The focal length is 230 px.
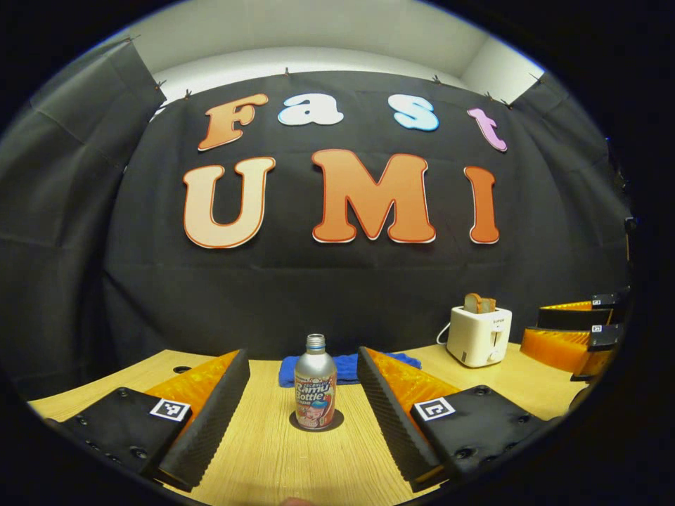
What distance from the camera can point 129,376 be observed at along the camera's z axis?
271 millimetres

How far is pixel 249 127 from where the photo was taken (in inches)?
25.86

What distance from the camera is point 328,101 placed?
2.297 feet

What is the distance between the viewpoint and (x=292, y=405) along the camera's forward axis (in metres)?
0.328

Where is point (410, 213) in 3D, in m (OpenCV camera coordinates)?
(0.214, -0.128, 0.615)

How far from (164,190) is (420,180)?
0.847m

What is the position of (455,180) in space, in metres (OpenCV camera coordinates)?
(0.412, -0.276, 0.658)

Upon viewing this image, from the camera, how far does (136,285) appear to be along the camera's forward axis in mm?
497

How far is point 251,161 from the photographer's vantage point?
2.012 feet

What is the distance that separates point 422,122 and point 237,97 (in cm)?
80.3

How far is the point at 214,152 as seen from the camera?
62.5 centimetres

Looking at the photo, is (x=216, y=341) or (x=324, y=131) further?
(x=324, y=131)

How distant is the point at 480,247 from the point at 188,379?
2.536 ft

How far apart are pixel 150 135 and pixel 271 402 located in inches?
48.63

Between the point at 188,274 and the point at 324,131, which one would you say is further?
the point at 324,131

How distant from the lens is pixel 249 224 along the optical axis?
1.871 ft

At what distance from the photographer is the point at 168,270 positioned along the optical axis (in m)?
0.526

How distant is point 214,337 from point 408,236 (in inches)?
25.49

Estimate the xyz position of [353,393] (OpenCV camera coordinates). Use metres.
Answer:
(0.048, 0.331, 0.387)

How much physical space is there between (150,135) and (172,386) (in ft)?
3.860
